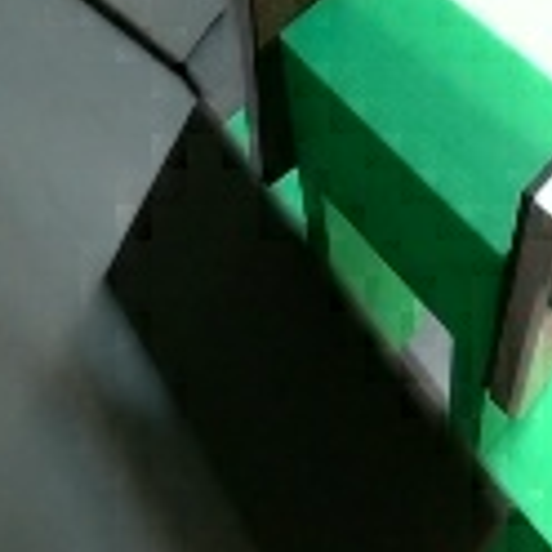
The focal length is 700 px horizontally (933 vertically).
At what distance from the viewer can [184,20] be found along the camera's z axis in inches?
21.45

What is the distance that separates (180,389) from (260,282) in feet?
0.102

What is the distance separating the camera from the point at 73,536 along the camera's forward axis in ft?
0.408

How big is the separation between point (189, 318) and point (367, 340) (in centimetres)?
5.4

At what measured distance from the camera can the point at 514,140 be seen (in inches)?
4.98

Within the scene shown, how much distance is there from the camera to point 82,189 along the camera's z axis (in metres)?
0.247

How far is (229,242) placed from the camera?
18.4 cm

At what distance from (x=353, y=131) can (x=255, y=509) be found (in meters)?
0.071

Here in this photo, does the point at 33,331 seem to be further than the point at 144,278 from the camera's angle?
No

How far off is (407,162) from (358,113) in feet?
0.045

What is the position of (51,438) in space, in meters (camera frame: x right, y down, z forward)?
(-0.044, 0.024, 0.140)

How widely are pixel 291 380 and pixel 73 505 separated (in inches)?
2.20

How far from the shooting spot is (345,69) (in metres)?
0.142

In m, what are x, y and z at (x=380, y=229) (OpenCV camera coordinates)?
(0.022, -0.007, 0.143)

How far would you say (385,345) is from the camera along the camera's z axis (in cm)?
15.4

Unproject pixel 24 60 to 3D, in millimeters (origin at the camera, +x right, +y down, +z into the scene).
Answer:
(-100, -64, 300)

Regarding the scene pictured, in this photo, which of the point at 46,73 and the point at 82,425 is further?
the point at 46,73

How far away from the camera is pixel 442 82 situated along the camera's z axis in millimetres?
136

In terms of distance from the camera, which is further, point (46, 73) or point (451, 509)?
point (46, 73)

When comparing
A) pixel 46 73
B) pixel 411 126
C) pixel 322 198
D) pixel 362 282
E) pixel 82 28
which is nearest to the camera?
pixel 411 126

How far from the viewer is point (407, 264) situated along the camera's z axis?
139mm

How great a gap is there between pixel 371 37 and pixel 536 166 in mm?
41

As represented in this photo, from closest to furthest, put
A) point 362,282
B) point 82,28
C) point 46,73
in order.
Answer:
point 362,282 < point 46,73 < point 82,28
